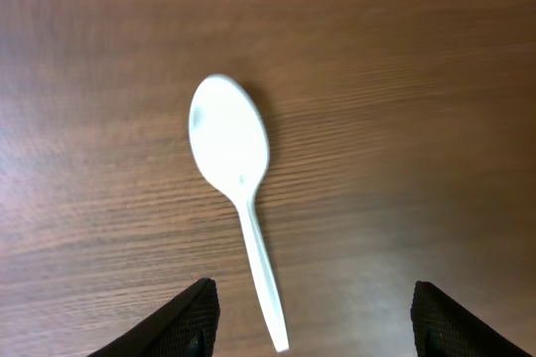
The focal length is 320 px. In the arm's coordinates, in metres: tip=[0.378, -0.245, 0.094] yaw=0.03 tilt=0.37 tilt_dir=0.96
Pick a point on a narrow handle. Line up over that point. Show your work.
Narrow handle: at (254, 244)
Where the gripper would land: (277, 214)
Offset right in the image: about -0.014 m
Offset up in the image: about -0.017 m
Image right, in the arm's axes = (cos(yaw), sin(yaw)) = (cos(0.03), sin(0.03)) = (1.000, 0.030)
Image up, in the arm's axes = (-sin(yaw), cos(yaw)) = (-0.030, 1.000)
Move = offset right * image right + offset up * image up = -0.014 * (1.000, 0.030) + (-0.017) * (-0.030, 1.000) = (-0.013, -0.017) m
Target = tip + move = (0.378, -0.245) + (-0.013, -0.017) = (0.365, -0.262) m
Length of the move = sqrt((-0.013)^2 + (-0.017)^2) = 0.021 m
Lined up before the move (within 0.02 m)? 0.021 >= 0.02, so no
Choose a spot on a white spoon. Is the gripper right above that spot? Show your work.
White spoon: at (228, 135)
Where the gripper would land: (277, 214)
Offset right in the image: about -0.026 m
Offset up in the image: about 0.046 m
Image right, in the arm's axes = (cos(yaw), sin(yaw)) = (cos(0.03), sin(0.03)) = (1.000, 0.030)
Image up, in the arm's axes = (-sin(yaw), cos(yaw)) = (-0.030, 1.000)
Move = offset right * image right + offset up * image up = -0.026 * (1.000, 0.030) + 0.046 * (-0.030, 1.000) = (-0.027, 0.045) m
Target = tip + move = (0.378, -0.245) + (-0.027, 0.045) = (0.351, -0.200) m
Length of the move = sqrt((-0.027)^2 + 0.045^2) = 0.052 m
Lined up (within 0.02 m)? 0.052 >= 0.02, so no
